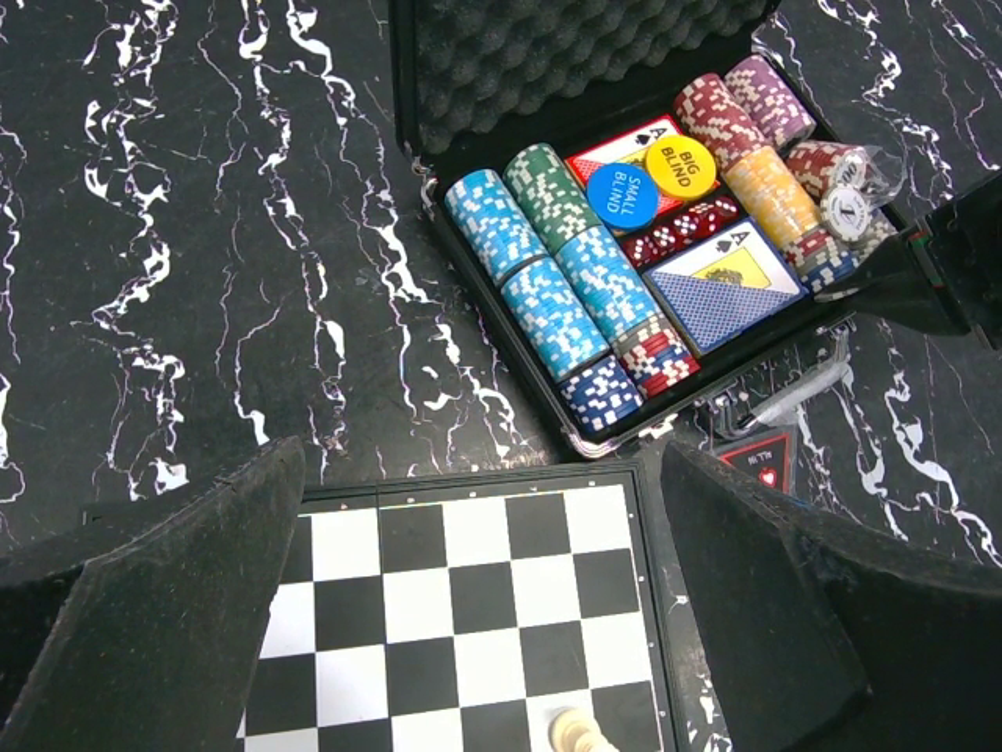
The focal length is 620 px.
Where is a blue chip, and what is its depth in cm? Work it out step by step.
Pixel: (623, 196)
Endpoints: (587, 197), (658, 197)
Span in the image = 658 - 587 = 71 px
Physical span ≈ 4.9 cm
Distance from the camera = focal length · physical span / span in the image = 620 · 4.9 / 71 = 42.8 cm
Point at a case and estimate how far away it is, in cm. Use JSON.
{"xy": [495, 79], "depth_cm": 36.4}
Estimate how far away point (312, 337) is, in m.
0.392
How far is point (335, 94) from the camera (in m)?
0.448
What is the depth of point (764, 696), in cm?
9.4
